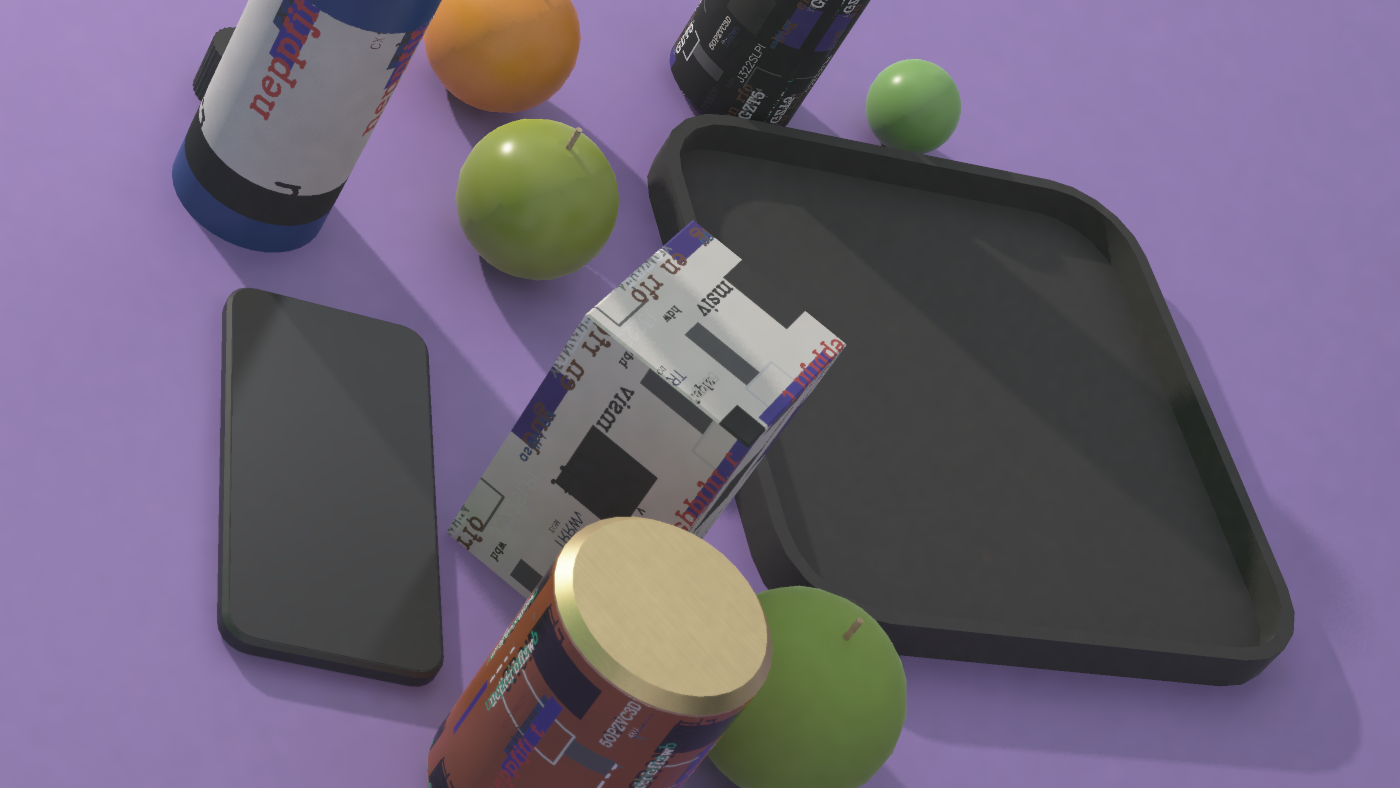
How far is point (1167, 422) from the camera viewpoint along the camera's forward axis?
3.960 ft

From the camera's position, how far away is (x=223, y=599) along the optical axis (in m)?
0.901

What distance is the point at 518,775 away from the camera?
0.855 metres

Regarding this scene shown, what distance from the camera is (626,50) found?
1.209 metres

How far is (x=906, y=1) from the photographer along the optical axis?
52.69 inches

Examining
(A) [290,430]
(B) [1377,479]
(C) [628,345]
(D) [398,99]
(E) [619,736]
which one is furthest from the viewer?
(B) [1377,479]

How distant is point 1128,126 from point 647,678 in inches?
24.46

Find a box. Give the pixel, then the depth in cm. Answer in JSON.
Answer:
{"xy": [649, 409], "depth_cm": 90.4}

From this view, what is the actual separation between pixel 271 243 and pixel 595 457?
0.574ft

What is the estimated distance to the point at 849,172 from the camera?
3.991ft

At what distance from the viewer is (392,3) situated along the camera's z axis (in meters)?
0.942

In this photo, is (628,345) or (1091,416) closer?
(628,345)

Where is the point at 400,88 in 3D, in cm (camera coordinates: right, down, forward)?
(-12.1, -12.4, 112.2)

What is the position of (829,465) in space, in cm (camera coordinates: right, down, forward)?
(5.1, 2.8, 108.7)

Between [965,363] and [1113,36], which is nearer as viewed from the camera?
[965,363]

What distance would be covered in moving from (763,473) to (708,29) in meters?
0.232

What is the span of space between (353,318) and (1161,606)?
0.352m

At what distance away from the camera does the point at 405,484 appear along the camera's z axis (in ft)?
3.180

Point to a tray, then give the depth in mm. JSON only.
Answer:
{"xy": [984, 414], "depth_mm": 1152}
